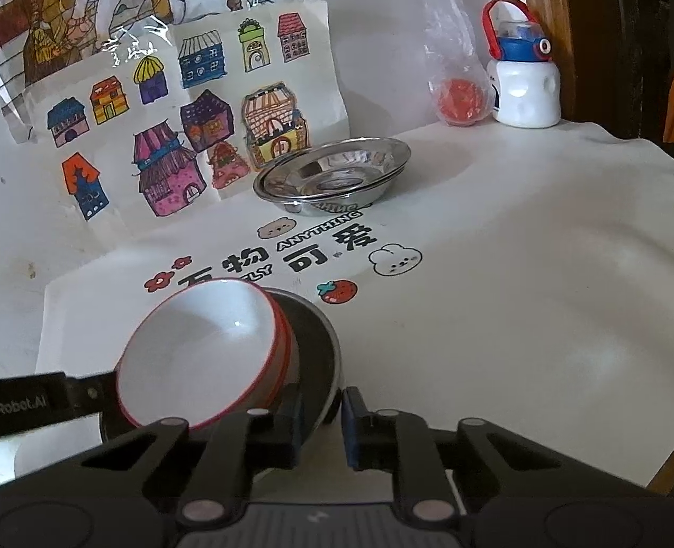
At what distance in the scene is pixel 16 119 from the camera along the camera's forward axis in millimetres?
309

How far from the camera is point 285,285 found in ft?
1.020

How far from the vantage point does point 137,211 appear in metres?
0.440

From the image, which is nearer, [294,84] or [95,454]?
[95,454]

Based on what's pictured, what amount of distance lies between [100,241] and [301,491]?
16.07 inches

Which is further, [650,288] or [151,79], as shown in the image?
[151,79]

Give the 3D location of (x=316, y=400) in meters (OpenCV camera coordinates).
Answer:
(-0.008, 0.049, 0.146)

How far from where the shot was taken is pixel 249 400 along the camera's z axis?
13.4 centimetres

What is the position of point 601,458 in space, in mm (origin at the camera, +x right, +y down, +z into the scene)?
(135, 90, 149)

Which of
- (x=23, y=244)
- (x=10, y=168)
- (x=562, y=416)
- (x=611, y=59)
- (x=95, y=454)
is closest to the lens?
(x=95, y=454)

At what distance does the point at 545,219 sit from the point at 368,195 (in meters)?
0.168

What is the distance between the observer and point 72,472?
53 mm

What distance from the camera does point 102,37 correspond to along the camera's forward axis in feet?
1.058

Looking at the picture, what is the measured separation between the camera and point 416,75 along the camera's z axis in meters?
0.533

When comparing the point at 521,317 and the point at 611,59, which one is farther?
the point at 611,59

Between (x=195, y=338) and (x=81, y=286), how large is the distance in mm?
298

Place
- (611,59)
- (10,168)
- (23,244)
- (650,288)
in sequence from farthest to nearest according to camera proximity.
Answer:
(611,59), (23,244), (10,168), (650,288)

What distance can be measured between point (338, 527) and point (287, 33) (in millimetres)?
511

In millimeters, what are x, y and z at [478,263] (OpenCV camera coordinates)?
(108, -9, 286)

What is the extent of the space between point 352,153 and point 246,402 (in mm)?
382

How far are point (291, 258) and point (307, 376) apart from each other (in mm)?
194

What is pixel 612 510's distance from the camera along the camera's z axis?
0.147ft

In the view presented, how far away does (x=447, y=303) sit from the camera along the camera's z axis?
26.0 centimetres
